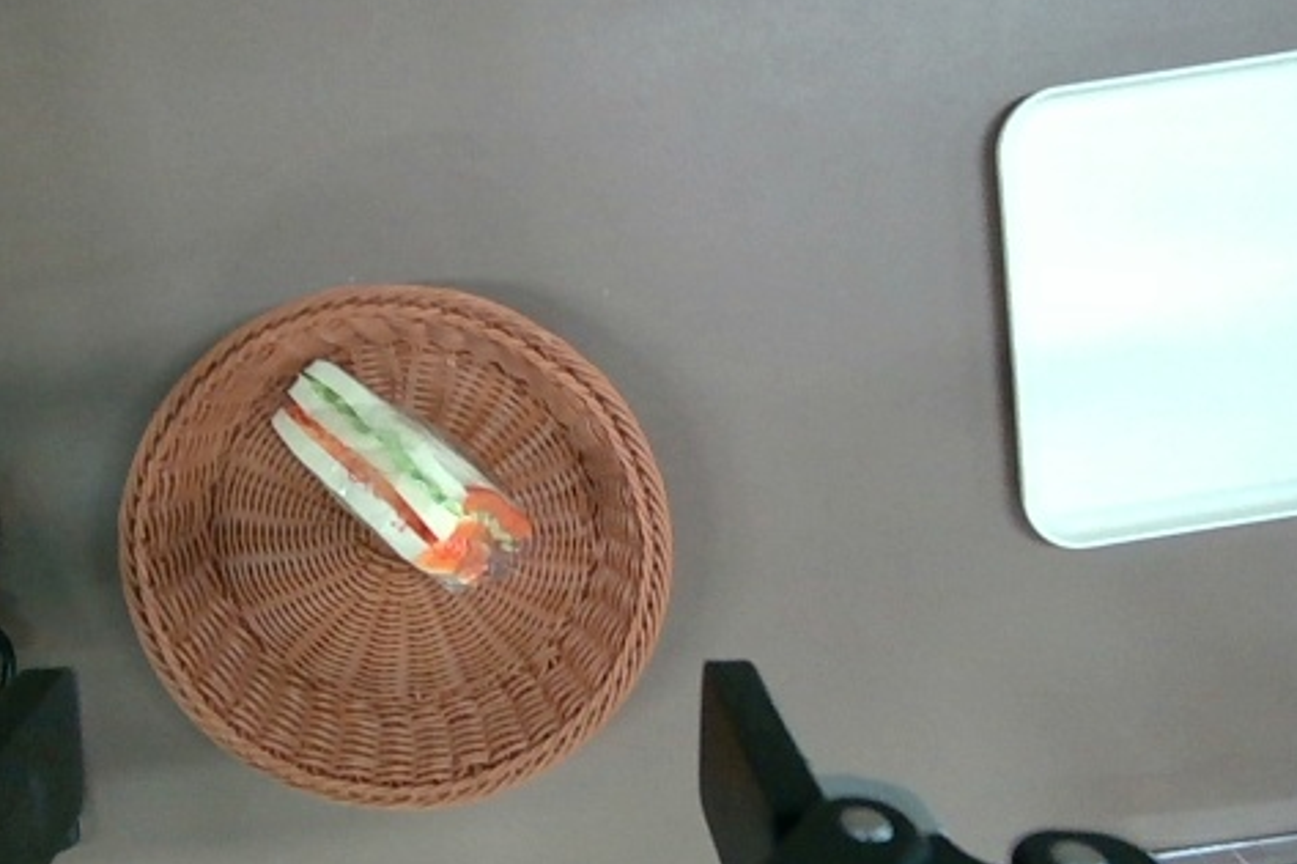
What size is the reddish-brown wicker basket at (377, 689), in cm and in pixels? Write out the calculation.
True size ≈ 28.9 cm
Opposite edges: (122, 545), (670, 545)
Size in the image = 670 - 122 = 548 px
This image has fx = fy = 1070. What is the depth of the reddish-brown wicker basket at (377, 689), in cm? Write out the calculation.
Distance from the camera = focal length * true size / size in the image = 1070 * 28.9 / 548 = 56.4 cm
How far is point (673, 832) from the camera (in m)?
0.65
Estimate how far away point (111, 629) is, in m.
0.63
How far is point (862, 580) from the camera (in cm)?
62.6
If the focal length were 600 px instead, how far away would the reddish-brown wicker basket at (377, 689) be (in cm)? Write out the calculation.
Distance from the camera = focal length * true size / size in the image = 600 * 28.9 / 548 = 31.6 cm
